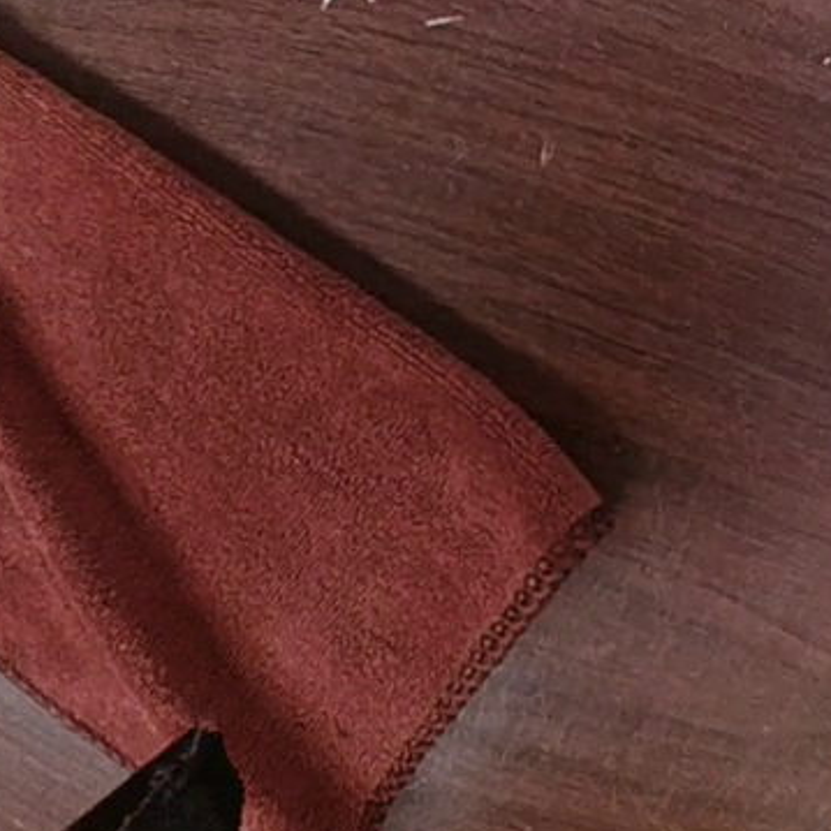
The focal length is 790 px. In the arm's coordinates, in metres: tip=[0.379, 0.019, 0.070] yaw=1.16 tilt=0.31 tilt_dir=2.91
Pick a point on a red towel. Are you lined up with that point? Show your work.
Red towel: pixel (202, 491)
Going straight down, the gripper lands at: (562, 599)
Offset right in the picture ≈ -0.073 m
Offset up in the picture ≈ 0.023 m
Picture right, in the arm's axes = (cos(yaw), sin(yaw)) = (cos(1.16), sin(1.16)) = (0.399, 0.917)
Picture up, in the arm's axes = (-sin(yaw), cos(yaw)) = (-0.917, 0.399)
Move = offset right · picture right + offset up · picture up = -0.073 · (0.399, 0.917) + 0.023 · (-0.917, 0.399) = (-0.050, -0.058) m
Goal = tip + move = (0.379, 0.019) + (-0.050, -0.058) = (0.329, -0.039) m
Length of the move = √((-0.050)² + (-0.058)²) = 0.077 m
Lined up (within 0.02 m)? 0.077 ≥ 0.02, so no
